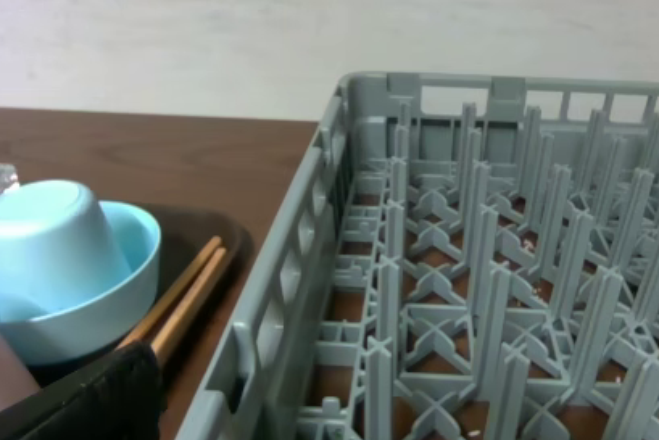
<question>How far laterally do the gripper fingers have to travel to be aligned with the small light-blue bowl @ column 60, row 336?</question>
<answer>Around 190 mm to the left.</answer>
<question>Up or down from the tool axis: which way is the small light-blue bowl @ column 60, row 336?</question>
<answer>Go down.</answer>
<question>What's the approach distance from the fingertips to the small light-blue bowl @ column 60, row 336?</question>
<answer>I'd say 152 mm.</answer>
